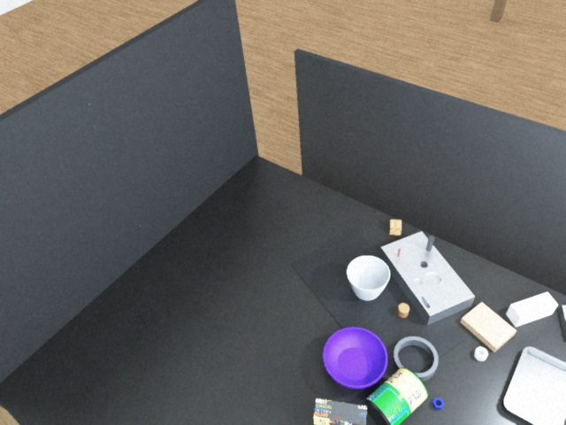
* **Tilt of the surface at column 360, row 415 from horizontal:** 0 deg
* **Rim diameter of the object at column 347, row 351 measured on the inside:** 13.0cm
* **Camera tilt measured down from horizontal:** 48 deg
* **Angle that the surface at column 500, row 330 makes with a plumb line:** 90 deg
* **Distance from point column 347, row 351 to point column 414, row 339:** 15.1cm
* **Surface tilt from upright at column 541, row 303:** 90 deg
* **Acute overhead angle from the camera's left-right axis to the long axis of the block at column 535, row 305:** 17 deg
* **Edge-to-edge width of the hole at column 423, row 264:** 2.0cm
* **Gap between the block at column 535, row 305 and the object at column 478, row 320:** 1.9cm
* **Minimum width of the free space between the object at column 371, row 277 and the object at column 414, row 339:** 11.6cm
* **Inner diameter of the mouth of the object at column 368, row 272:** 9.7cm
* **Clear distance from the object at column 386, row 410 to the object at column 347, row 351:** 1.3cm
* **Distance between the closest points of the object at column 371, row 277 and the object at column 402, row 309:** 4.9cm
